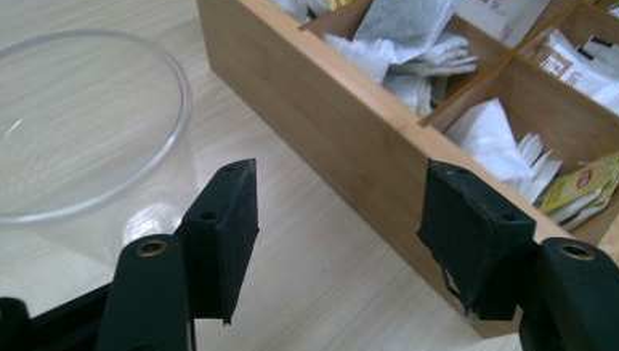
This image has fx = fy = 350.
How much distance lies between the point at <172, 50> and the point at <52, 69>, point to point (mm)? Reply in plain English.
The point at <172, 50> and the point at <52, 69> sit about 141 mm from each other.

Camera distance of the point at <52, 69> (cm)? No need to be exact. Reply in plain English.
The range from the camera to the point at <52, 69> is 12 cm.

